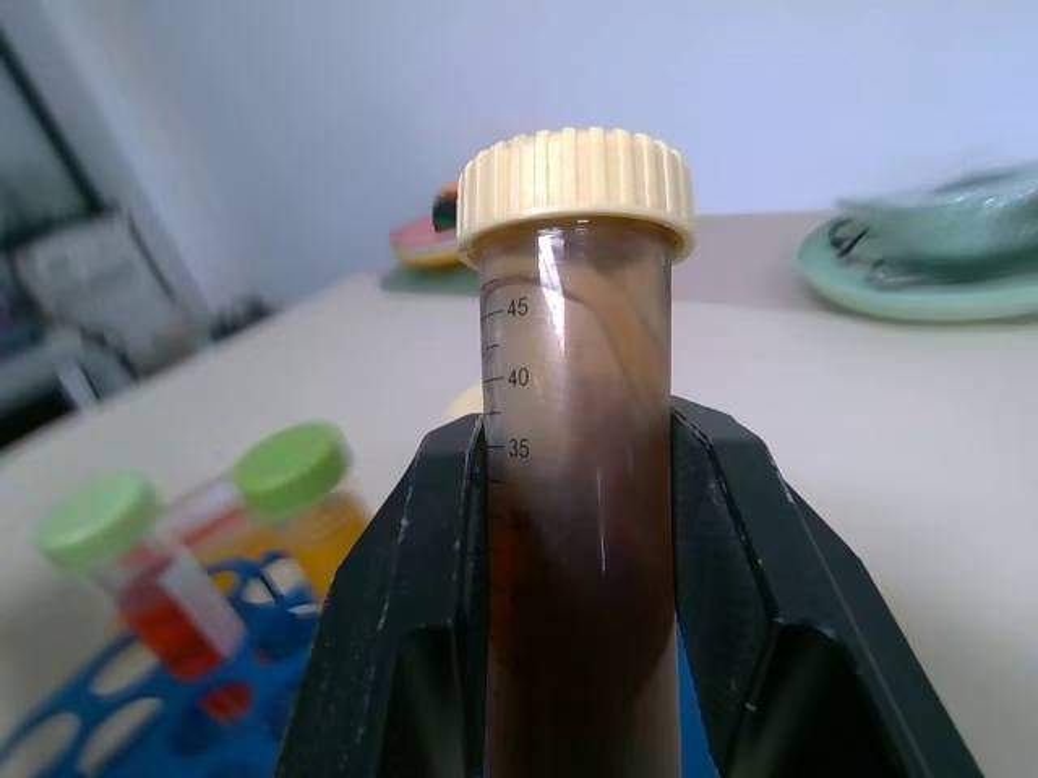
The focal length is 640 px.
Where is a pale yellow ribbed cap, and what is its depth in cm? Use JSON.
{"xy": [596, 170], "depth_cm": 8.1}
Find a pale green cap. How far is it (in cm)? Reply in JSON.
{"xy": [102, 519], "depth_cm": 19.5}
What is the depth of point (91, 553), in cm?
18.9
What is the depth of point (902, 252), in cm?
37.6
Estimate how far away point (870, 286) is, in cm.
38.2
